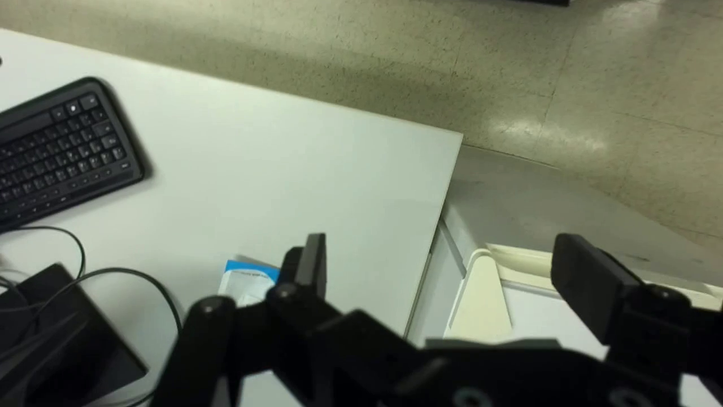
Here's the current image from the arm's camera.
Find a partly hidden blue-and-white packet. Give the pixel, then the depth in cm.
(248,283), 70.3 centimetres
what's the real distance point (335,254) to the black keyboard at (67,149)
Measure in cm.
Close to 44.2 centimetres.
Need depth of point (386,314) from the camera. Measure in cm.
71.9 centimetres, roughly.
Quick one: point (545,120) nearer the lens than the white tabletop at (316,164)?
no
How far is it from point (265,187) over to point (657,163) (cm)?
My estimate is 141.1 centimetres.
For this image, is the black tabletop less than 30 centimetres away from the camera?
I don't see any black tabletop in this image.
